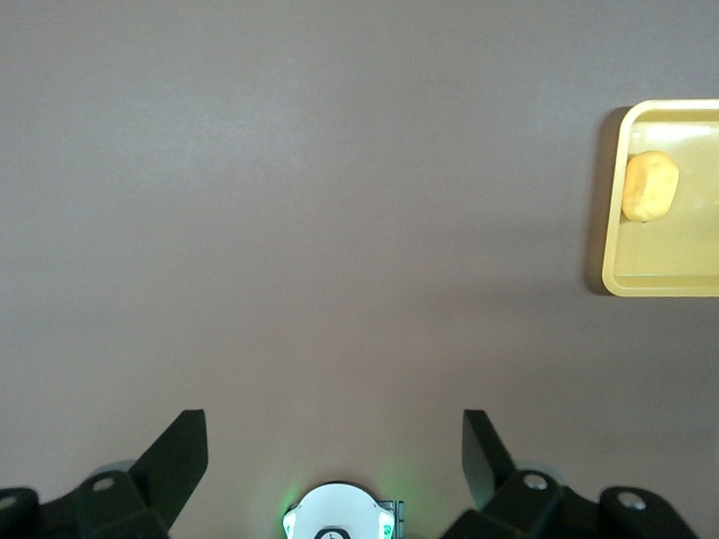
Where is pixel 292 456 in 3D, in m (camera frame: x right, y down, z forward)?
(-0.115, 0.299, 0.712)

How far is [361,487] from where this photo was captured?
0.72 metres

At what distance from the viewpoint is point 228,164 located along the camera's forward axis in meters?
0.61

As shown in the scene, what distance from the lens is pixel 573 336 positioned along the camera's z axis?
0.65 metres

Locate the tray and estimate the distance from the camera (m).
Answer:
(662,282), 0.621 m

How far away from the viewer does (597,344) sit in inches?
25.66

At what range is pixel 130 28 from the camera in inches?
22.77

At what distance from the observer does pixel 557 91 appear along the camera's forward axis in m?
0.58

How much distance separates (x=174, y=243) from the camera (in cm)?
64.1

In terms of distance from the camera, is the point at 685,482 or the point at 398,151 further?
the point at 685,482

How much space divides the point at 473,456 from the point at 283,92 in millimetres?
565

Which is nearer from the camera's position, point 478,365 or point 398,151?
point 398,151

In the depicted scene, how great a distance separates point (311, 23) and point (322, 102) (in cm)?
10.1

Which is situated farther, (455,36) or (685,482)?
(685,482)

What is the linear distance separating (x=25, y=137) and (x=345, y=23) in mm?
480

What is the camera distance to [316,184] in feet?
2.02

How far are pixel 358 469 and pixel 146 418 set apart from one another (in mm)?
358

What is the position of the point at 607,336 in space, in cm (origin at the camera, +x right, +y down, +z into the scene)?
(36.7, 9.3, 64.9)
